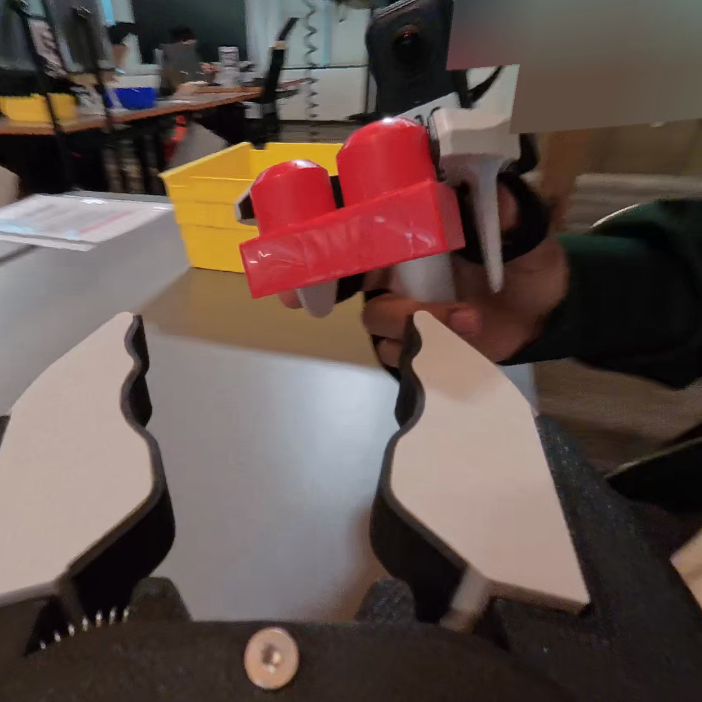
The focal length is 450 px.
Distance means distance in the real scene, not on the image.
distance between the point at x=399, y=641 and the point at x=241, y=111	4.283 m.
the point at x=107, y=487 distance from viewpoint	0.068 m.
range to the point at x=166, y=80	3.681 m.
camera range to the point at x=241, y=111	3.694 m.
the point at x=393, y=216 depth from viewpoint	0.123 m.
how much farther the point at x=166, y=438 is than the point at x=399, y=641	0.216 m.
